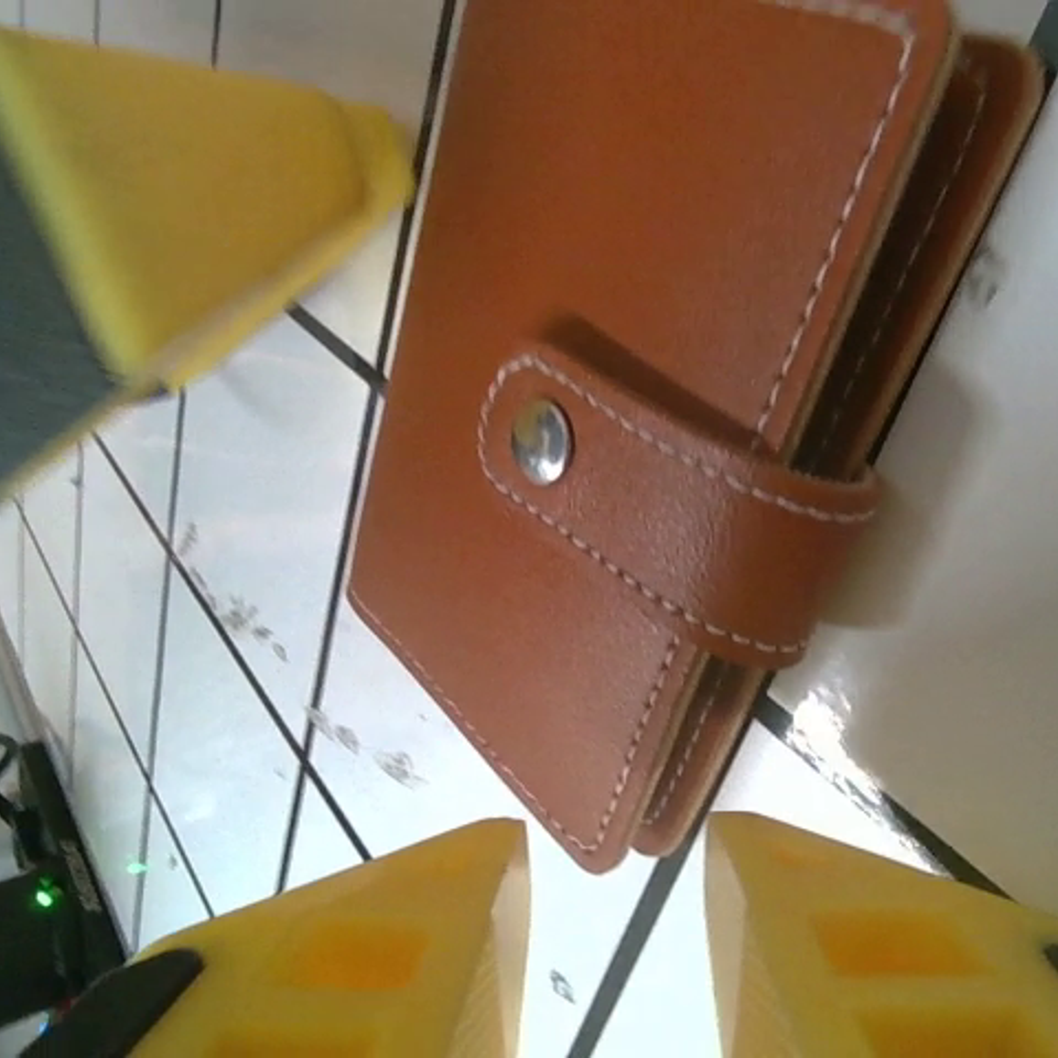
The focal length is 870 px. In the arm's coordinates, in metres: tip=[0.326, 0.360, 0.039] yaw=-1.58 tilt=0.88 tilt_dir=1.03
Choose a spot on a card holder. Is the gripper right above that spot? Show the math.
Card holder: at (691, 254)
Spot straight below the gripper: (719, 816)
Gap right in the image ≈ 0.009 m, after correcting for the viewing angle (in raw pixels, the point is left of the landing spot)
Gap up in the image ≈ 0.062 m
Image right, in the arm's axes = (cos(yaw), sin(yaw)) = (cos(-1.58), sin(-1.58)) = (-0.009, -1.000)
Image up, in the arm's axes = (-sin(yaw), cos(yaw)) = (1.000, -0.009)
Move = gap right · image right + gap up · image up = 0.009 · (-0.009, -1.000) + 0.062 · (1.000, -0.009) = (0.062, -0.010) m
Goal = tip + move = (0.326, 0.360) + (0.062, -0.010) = (0.388, 0.350) m
Length of the move = √(0.062² + (-0.010)²) = 0.063 m
Lined up (within 0.02 m)? 0.063 ≥ 0.02, so no
